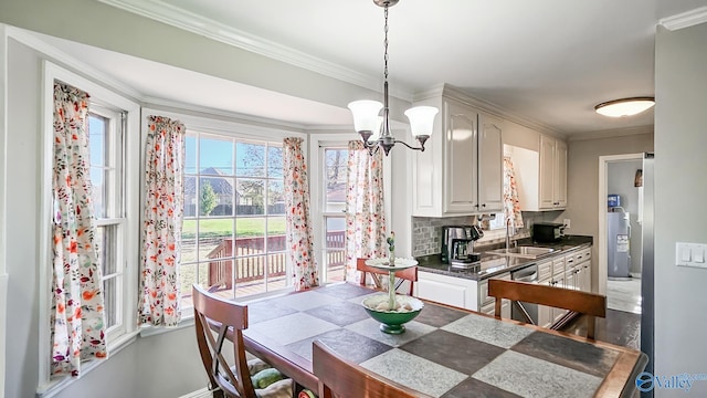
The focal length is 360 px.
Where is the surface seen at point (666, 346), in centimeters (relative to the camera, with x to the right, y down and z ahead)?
(162, 76, 187)

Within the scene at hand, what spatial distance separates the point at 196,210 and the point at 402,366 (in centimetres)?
205

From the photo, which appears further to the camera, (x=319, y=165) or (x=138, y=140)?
(x=319, y=165)

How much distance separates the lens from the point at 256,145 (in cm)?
305

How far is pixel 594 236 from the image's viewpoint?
4.88m

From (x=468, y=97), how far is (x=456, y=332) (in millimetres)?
2208

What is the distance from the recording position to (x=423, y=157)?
3.08 metres

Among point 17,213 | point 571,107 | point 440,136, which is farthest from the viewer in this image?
point 571,107

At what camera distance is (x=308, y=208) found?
314 centimetres

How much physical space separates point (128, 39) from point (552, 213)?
5.45 meters

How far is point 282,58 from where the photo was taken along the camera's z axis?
2.20m

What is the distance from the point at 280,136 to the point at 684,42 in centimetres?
266

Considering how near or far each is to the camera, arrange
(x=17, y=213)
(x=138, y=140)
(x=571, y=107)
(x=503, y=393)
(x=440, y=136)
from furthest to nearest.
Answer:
(x=571, y=107), (x=440, y=136), (x=138, y=140), (x=17, y=213), (x=503, y=393)

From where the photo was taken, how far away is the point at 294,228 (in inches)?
121

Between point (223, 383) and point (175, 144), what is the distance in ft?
5.32

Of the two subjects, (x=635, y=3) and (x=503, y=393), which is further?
(x=635, y=3)

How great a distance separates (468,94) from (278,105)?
1644mm

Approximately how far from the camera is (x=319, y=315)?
72.6 inches

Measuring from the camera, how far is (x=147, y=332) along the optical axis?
2.38 meters

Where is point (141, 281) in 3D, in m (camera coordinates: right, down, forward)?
(-1.38, 0.54, 2.35)

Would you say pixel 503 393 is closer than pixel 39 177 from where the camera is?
Yes

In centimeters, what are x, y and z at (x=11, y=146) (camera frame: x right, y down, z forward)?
(-138, -21, 145)

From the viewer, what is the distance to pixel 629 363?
1258 millimetres
